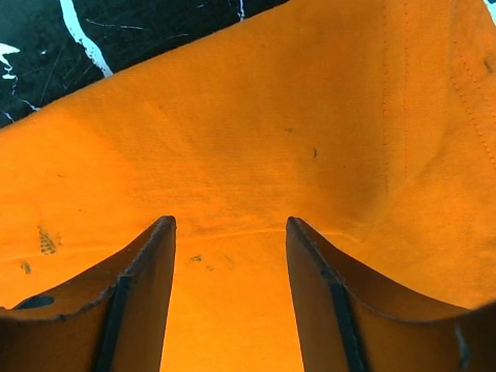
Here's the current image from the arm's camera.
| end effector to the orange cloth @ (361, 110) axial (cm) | 3.0 |
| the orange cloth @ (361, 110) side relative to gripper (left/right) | right |
